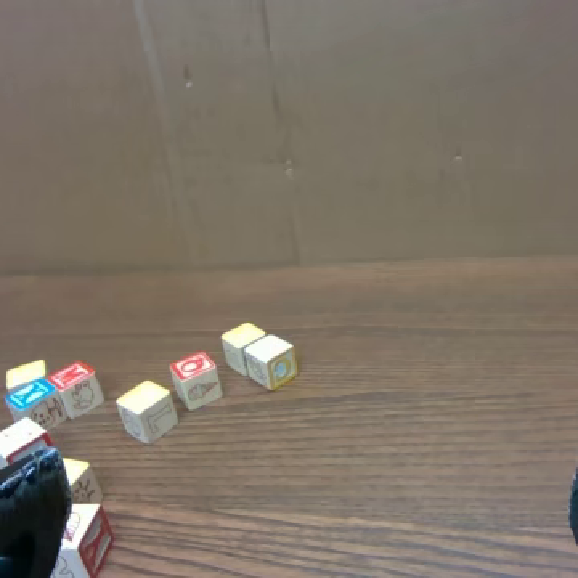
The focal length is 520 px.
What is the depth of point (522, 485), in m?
0.310
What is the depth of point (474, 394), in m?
0.392
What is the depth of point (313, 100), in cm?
57.3
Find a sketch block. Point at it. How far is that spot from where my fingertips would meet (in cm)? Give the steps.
Where the fingertips would meet: pixel (315, 478), depth ≈ 9.5 cm
Sketch block: pixel (145, 403), depth ≈ 38.2 cm
Ahead = object depth − fingertip depth = 38.2 − 9.5 = 28.7 cm
Right of the fingertips ≈ -12.6 cm
Down from the fingertips ≈ 5.1 cm
Total distance = √(ahead² + right² + down²) = √(28.7² + (-12.6)² + 5.1²) = 31.8 cm
